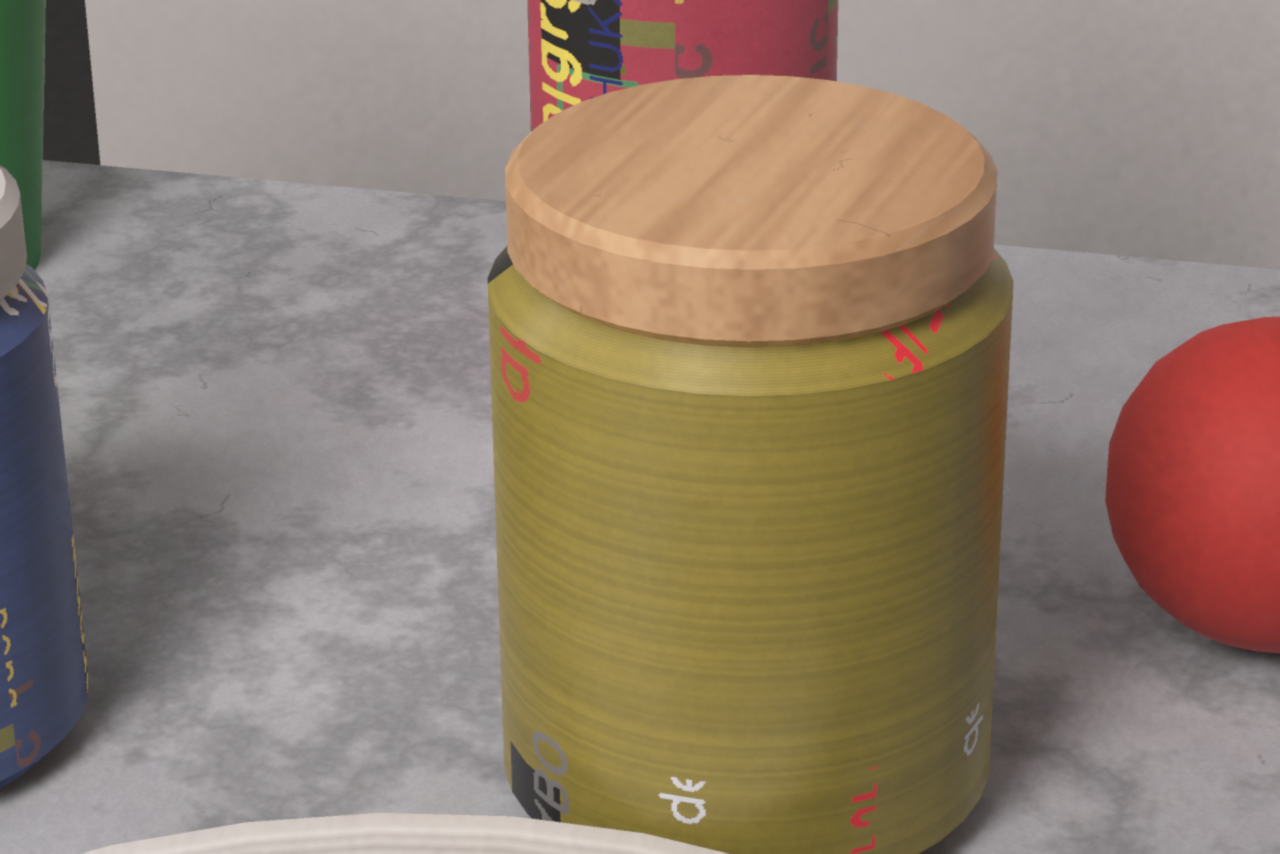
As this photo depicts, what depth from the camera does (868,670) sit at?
1.507ft

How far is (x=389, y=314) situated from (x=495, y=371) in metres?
0.21

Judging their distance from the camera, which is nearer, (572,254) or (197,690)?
(572,254)

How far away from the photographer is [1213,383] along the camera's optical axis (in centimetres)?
52.4

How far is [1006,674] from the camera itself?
54.0 cm

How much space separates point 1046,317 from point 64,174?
0.24m

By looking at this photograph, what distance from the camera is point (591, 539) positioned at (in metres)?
0.45

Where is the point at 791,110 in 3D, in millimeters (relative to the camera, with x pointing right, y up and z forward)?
(23, 49, 478)

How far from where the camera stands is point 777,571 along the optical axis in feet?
1.47

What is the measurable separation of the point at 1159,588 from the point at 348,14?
0.60 metres

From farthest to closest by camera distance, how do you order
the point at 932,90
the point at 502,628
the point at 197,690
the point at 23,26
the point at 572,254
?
the point at 932,90, the point at 23,26, the point at 197,690, the point at 502,628, the point at 572,254

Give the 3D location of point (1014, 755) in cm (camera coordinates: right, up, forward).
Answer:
(6.3, -5.5, 51.7)

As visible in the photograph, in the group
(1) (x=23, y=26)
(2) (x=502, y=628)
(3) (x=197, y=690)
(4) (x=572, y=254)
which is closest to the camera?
(4) (x=572, y=254)

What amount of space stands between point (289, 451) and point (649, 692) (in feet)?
0.58

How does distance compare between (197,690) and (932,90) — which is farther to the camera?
(932,90)

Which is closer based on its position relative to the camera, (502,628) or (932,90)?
(502,628)

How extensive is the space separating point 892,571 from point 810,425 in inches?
1.17

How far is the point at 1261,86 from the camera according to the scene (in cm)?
100.8

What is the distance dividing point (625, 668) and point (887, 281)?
2.84 inches

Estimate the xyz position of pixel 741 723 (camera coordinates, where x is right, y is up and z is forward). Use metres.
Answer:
(0.015, -0.044, 0.459)

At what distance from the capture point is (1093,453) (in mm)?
614

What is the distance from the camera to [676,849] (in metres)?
0.47

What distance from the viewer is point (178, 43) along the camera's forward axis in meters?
1.10
